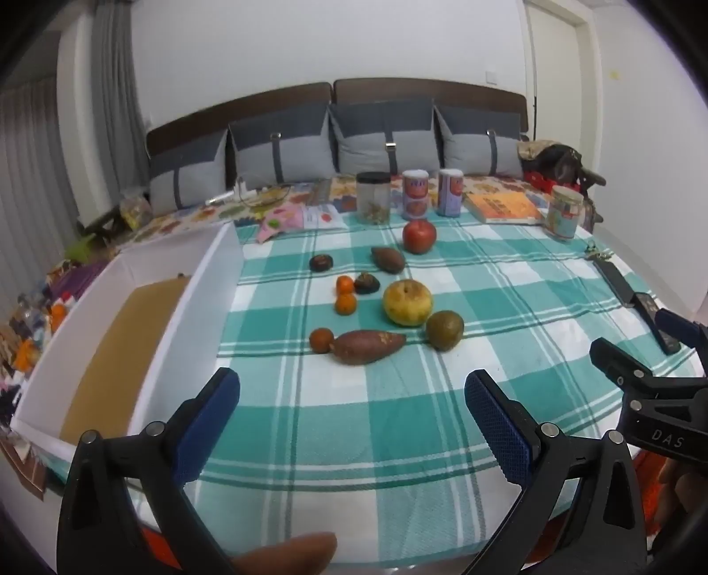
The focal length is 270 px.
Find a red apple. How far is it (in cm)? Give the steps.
Pixel: (419, 232)
Opposite edges: (402, 236), (436, 236)
Apparent size = 436 - 402 = 34 px
Physical size ~ 6.5 cm
Depth = focal length * physical size / apparent size = 270 * 6.5 / 34 = 51.6 cm
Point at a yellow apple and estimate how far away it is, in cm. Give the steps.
Pixel: (406, 298)
Opposite edges: (382, 302), (432, 302)
Apparent size = 432 - 382 = 50 px
Physical size ~ 6.6 cm
Depth = focal length * physical size / apparent size = 270 * 6.6 / 50 = 35.6 cm
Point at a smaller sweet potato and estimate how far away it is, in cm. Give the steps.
Pixel: (362, 346)
Opposite edges: (331, 347), (401, 347)
Apparent size = 401 - 331 = 70 px
Physical size ~ 8.4 cm
Depth = focal length * physical size / apparent size = 270 * 8.4 / 70 = 32.4 cm
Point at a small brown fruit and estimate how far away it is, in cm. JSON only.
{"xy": [389, 260], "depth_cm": 45.8}
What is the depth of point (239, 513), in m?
0.179
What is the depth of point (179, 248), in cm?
49.4
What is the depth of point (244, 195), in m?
1.202
